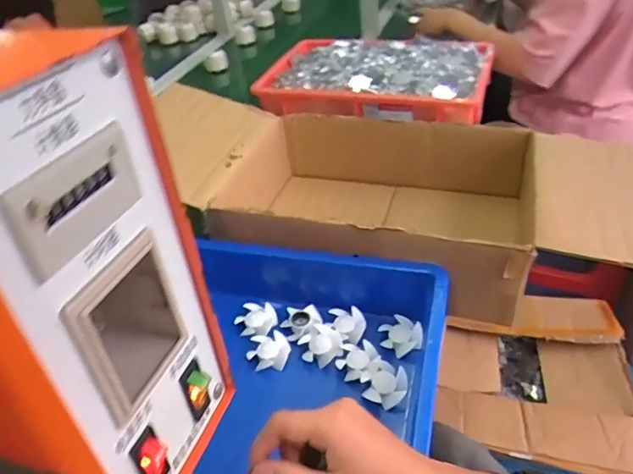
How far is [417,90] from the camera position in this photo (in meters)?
0.941

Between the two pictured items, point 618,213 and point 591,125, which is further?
point 591,125

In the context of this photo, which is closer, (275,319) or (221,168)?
(275,319)

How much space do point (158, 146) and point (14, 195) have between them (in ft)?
0.206

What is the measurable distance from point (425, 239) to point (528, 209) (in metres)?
0.307

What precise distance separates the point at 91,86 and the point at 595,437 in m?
1.154

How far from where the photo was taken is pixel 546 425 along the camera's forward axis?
3.358 feet

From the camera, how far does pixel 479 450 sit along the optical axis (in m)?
0.585

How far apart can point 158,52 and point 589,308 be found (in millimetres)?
1367

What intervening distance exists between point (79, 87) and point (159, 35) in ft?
4.839

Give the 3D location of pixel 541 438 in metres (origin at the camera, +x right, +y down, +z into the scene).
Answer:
(0.439, 0.395, 1.011)

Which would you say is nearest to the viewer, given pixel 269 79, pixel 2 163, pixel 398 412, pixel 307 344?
pixel 2 163

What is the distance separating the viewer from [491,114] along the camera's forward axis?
1.387 metres

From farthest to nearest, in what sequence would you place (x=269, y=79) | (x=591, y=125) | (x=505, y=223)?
(x=591, y=125) > (x=269, y=79) > (x=505, y=223)

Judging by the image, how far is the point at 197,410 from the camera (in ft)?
0.789

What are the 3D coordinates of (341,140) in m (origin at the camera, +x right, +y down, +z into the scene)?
(0.038, -0.145, 0.778)

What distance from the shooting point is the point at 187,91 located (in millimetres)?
783

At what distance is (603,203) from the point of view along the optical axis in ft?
2.272

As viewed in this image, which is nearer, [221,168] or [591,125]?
[221,168]

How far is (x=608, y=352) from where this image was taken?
3.850 feet

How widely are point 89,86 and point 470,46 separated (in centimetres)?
107.4

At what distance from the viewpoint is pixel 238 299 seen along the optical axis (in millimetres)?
646

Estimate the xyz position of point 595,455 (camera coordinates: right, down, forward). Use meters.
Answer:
(0.545, 0.428, 1.010)
